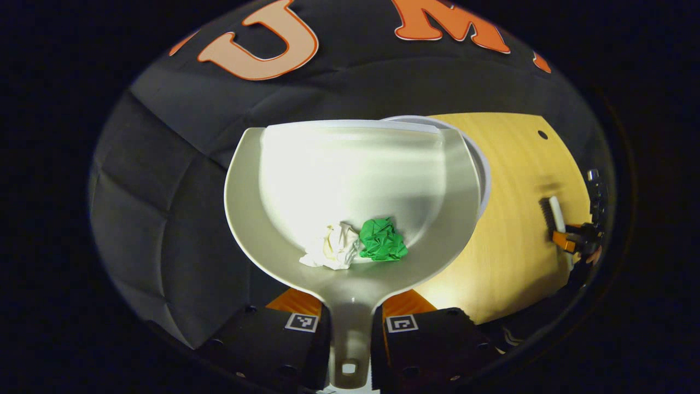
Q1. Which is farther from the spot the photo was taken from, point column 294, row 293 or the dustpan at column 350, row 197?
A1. dustpan at column 350, row 197

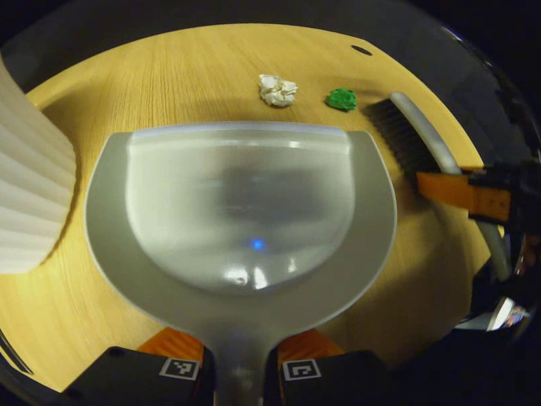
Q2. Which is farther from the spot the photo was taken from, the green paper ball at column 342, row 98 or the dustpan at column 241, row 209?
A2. green paper ball

